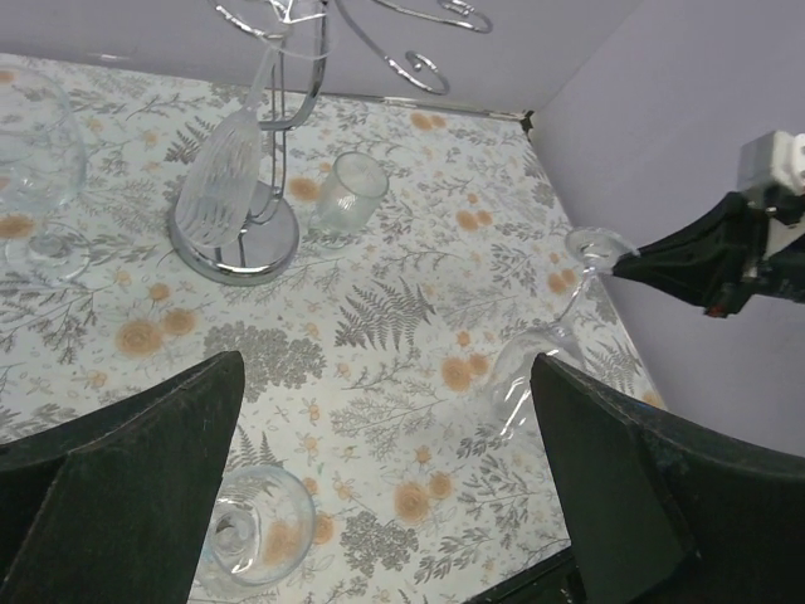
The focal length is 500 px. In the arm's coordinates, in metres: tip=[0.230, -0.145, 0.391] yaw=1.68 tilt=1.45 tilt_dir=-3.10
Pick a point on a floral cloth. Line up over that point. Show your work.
Floral cloth: at (372, 340)
Where the gripper would land: (199, 524)
Gap right in the picture ≈ 0.158 m
Gap up in the picture ≈ 0.217 m
Picture right, in the arm's axes = (cos(yaw), sin(yaw)) = (cos(1.68), sin(1.68)) = (-0.109, 0.994)
Picture up, in the arm's axes = (-sin(yaw), cos(yaw)) = (-0.994, -0.109)
Move = gap right × picture right + gap up × picture up = 0.158 × (-0.109, 0.994) + 0.217 × (-0.994, -0.109) = (-0.233, 0.133) m
New position = tip + move = (0.230, -0.145) + (-0.233, 0.133) = (-0.003, -0.012) m
Length of the move = √((-0.233)² + 0.133²) = 0.268 m
Lined up before the move (within 0.02 m)? 0.268 ≥ 0.02, so no
